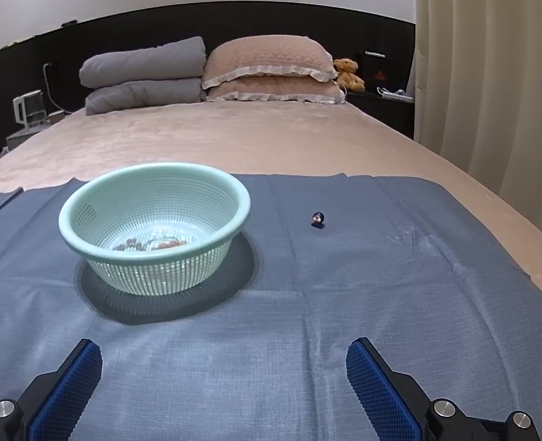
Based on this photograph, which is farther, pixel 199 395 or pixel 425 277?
pixel 425 277

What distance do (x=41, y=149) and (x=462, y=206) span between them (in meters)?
1.149

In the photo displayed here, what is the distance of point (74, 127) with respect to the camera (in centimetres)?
105.4

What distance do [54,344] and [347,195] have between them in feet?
1.486

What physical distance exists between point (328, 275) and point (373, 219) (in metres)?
0.149

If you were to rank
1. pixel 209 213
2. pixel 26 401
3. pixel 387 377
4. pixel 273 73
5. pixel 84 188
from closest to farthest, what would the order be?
pixel 26 401 → pixel 387 377 → pixel 84 188 → pixel 209 213 → pixel 273 73

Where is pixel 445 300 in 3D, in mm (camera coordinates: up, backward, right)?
(-80, -302, 193)

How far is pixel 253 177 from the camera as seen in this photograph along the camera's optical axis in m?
0.559

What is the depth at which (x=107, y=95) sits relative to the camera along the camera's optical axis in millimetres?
1295

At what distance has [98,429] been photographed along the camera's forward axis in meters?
0.163

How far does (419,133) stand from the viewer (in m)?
1.577

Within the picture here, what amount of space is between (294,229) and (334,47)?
1.676 meters

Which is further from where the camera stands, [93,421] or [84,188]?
[84,188]

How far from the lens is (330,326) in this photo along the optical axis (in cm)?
27.1

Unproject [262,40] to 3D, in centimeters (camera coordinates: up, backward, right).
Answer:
(90.7, -142.7, -1.0)

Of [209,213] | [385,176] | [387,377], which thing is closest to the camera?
[387,377]

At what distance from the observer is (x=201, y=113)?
1.106 m

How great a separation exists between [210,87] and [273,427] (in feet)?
4.912

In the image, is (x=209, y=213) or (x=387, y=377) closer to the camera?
(x=387, y=377)

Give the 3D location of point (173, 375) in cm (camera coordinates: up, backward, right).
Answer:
(-11.9, -21.5, -7.2)

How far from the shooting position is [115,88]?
130.2 cm

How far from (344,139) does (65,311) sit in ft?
2.513

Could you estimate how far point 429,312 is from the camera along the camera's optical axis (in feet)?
0.944
